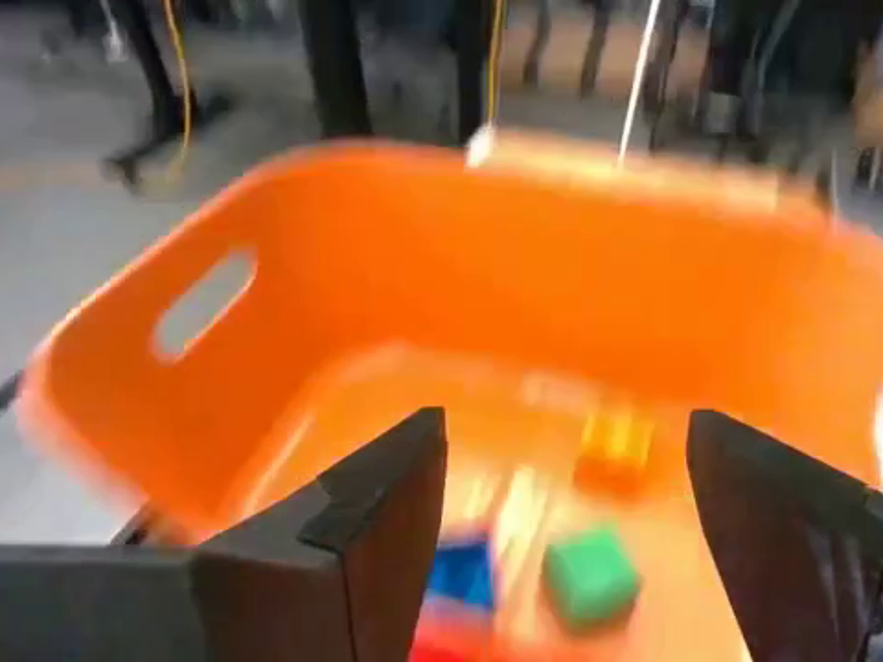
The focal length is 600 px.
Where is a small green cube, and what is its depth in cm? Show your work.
Position in the image: (593, 580)
Edges: (578, 536), (605, 620)
Size in pixels = √((605 - 578)² + (620 - 536)²) = 88 px
True size ≈ 3.2 cm
Depth = focal length × true size / size in pixels = 600 × 3.2 / 88 = 21.8 cm
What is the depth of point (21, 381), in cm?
144.4
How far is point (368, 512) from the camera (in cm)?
6.8
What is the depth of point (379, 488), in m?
0.07
